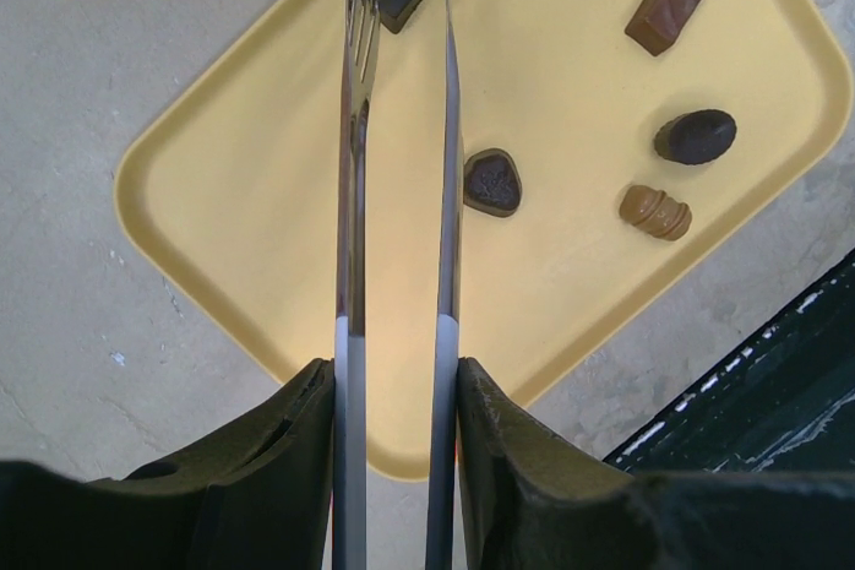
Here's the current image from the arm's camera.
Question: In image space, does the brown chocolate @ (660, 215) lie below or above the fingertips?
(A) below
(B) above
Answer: B

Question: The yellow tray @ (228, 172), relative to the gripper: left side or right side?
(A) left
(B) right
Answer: A

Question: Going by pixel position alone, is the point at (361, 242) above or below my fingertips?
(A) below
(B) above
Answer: B

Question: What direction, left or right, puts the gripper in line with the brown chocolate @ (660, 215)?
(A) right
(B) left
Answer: A

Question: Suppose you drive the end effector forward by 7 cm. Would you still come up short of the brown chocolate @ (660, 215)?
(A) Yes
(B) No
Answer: A

